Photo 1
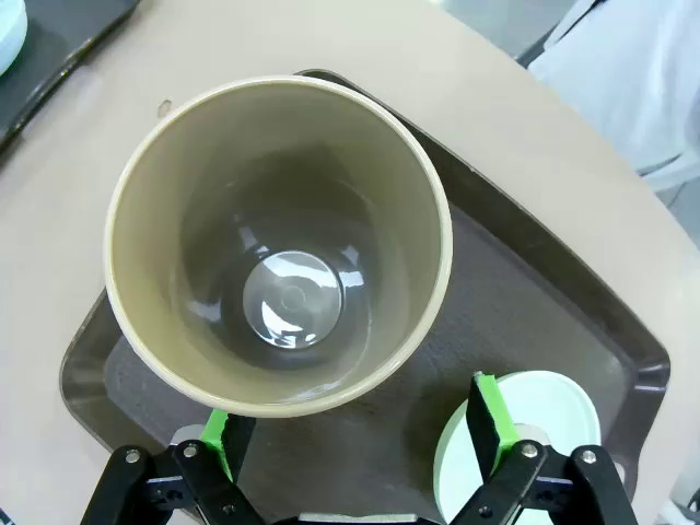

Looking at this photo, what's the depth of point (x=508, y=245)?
Approx. 27.5 cm.
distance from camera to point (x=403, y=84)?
Approx. 29.0 cm.
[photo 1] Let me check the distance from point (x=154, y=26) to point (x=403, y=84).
Approx. 22.9 cm.
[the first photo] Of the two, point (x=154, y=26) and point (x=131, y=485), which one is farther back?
Point (x=154, y=26).
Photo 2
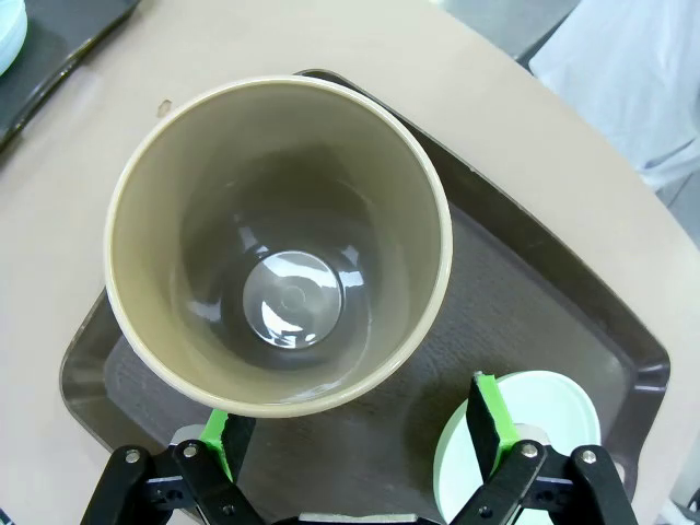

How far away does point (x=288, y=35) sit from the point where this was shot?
Approx. 28.8 cm.
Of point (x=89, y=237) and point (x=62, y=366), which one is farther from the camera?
Point (x=89, y=237).
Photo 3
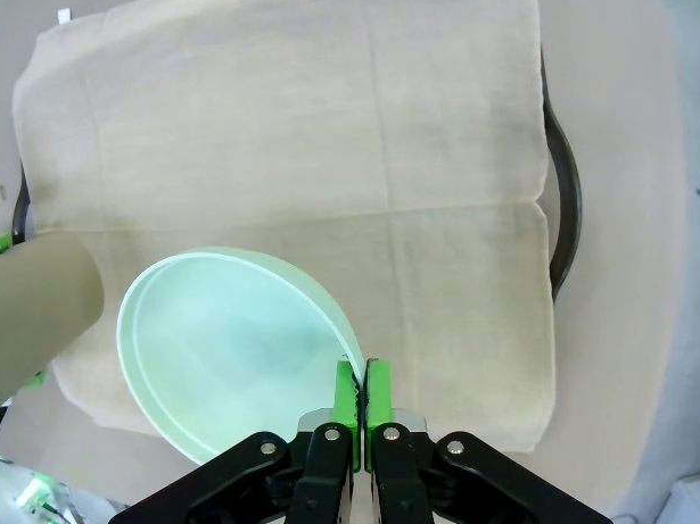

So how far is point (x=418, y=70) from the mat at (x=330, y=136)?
Approx. 6.8 cm.
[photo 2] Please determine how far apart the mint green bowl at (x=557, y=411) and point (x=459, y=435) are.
Approx. 6.8 cm.
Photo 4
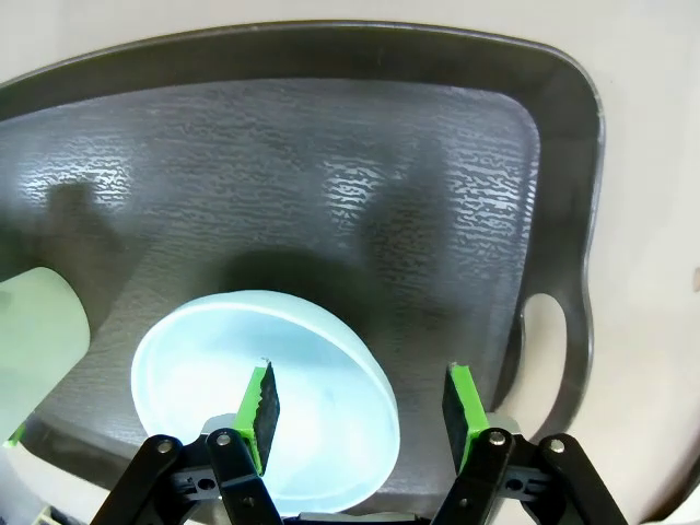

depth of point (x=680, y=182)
Approx. 14.9 cm.
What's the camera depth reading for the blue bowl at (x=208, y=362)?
Approx. 17.1 cm.
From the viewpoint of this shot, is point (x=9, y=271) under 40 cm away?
Yes.
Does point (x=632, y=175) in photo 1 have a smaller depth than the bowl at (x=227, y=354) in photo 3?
No.
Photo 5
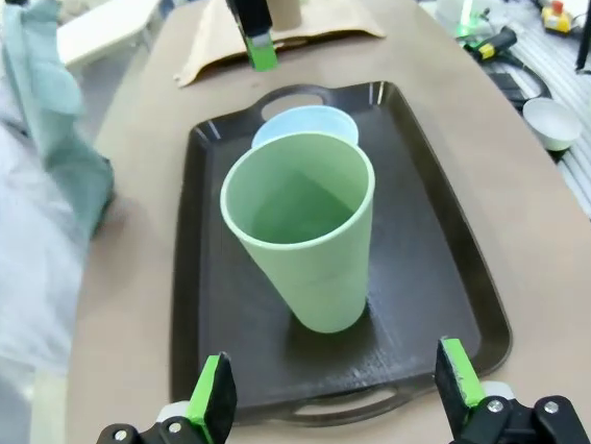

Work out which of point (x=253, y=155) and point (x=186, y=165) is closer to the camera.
Point (x=253, y=155).
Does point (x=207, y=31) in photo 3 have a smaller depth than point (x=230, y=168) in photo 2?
No.
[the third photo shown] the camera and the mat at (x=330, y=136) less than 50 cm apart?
Yes.
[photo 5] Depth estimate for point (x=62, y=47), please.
Approx. 112.8 cm.
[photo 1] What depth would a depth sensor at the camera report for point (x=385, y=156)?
Approx. 10.3 cm.
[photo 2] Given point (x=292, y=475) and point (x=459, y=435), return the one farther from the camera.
Point (x=292, y=475).
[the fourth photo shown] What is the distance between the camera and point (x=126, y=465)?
Approx. 24.6 cm.
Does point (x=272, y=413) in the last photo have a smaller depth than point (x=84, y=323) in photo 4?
No.
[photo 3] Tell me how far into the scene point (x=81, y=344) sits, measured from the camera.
Approx. 29.7 cm.
